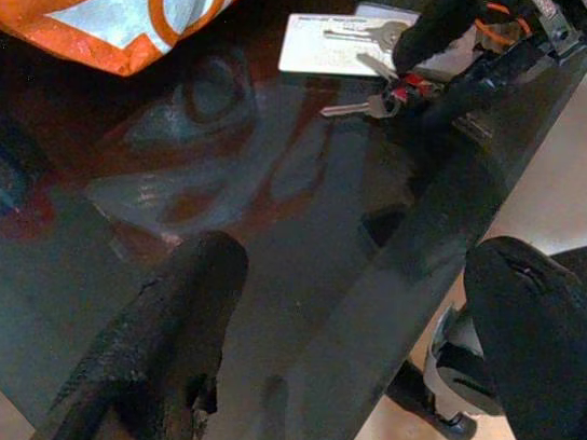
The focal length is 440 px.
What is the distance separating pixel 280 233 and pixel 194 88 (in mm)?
112

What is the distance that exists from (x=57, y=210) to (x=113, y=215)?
3.1 centimetres

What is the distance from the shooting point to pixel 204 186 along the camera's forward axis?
0.787 ft

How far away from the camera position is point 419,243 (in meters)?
0.224

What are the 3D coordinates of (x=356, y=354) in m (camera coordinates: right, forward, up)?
(0.029, 0.200, -0.062)

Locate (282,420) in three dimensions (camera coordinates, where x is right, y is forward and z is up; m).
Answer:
(-0.005, 0.187, -0.086)

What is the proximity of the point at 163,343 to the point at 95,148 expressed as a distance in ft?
0.721

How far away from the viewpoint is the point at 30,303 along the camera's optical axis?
21.3 centimetres

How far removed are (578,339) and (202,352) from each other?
60mm

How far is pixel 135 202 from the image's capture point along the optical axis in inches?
9.32

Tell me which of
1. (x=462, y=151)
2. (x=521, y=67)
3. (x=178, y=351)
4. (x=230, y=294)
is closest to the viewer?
(x=178, y=351)

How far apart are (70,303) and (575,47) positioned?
0.246 metres

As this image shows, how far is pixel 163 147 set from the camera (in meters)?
0.252

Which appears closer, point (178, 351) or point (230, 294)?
point (178, 351)

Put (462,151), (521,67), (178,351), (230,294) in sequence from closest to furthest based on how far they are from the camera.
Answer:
(178,351) < (230,294) < (521,67) < (462,151)

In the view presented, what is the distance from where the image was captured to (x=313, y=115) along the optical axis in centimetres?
25.6

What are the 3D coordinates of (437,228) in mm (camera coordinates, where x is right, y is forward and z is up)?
(76, 227, -4)

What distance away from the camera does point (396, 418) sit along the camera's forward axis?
0.774 m

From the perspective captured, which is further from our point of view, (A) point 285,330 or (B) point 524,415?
(A) point 285,330

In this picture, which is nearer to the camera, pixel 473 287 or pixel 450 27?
pixel 473 287

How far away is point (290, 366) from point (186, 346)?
0.450 feet

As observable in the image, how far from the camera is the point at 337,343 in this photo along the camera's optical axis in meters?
0.202

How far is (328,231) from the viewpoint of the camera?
0.226 meters
